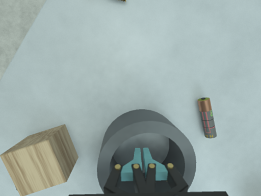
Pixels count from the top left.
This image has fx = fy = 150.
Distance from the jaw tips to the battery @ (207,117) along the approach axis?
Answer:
4.2 centimetres
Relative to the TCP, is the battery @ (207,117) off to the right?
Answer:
Yes
